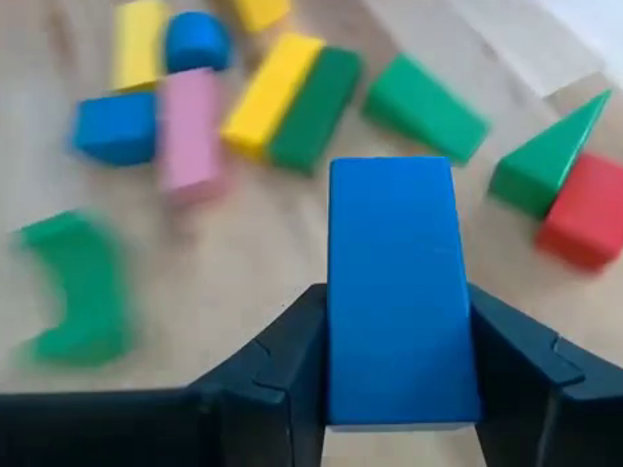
If the red block at pixel <582, 234> were pushed sideways until it fit snugly against the blue block at pixel <403, 374>, which way would it travel in the photo, left or right?
left

Which half of the picture (left or right) would you mask so that the red block at pixel <582, 234> disappears?
right

